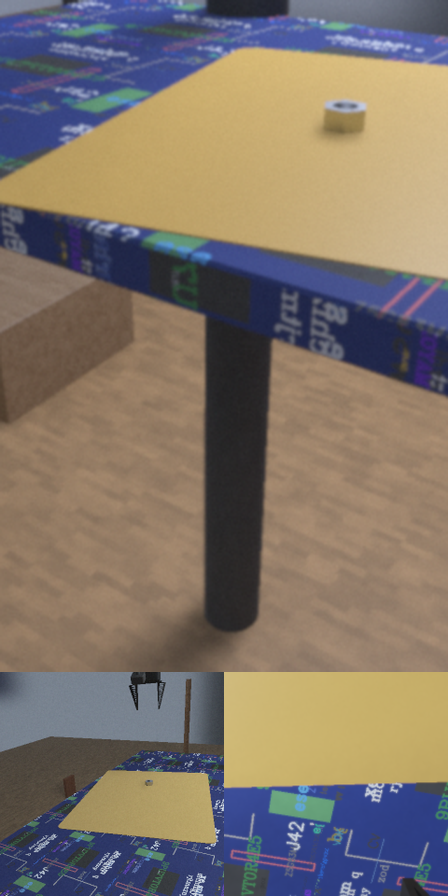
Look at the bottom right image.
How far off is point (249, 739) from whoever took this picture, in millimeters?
about 357 millimeters
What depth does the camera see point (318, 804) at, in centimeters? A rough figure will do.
about 39 centimeters
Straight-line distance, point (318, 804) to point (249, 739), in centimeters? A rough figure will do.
about 9 centimeters
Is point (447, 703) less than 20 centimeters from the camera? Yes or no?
no
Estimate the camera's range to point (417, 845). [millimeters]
about 411 millimeters
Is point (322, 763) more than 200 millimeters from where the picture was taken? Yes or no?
yes
